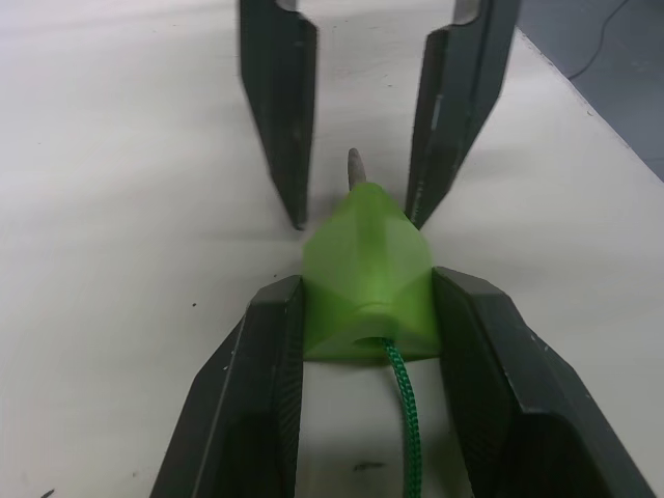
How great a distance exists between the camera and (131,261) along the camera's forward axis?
4.34 inches

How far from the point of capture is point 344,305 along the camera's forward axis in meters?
0.078

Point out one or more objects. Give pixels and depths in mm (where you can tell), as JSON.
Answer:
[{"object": "lime green block", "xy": [368, 274], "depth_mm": 78}, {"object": "lace", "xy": [411, 422]}]

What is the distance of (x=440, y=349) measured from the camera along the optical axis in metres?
0.085

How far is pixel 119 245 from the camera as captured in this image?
4.48 inches

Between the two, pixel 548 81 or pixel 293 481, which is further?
pixel 548 81

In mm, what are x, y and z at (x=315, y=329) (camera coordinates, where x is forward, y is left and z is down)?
(83, 3, 17)

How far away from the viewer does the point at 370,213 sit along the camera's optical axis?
0.086 meters

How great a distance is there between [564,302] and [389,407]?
0.163ft

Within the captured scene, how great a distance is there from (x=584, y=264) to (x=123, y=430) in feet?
0.376

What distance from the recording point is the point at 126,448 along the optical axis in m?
0.082

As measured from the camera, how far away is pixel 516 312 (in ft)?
0.231

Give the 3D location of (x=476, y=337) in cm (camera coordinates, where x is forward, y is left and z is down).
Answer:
(6.7, -2.4, 1.5)

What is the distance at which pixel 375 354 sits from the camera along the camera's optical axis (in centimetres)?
8.9

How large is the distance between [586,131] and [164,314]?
140mm

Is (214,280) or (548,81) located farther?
(548,81)

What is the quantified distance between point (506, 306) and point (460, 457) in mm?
31

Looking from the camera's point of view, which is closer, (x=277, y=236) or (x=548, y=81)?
(x=277, y=236)
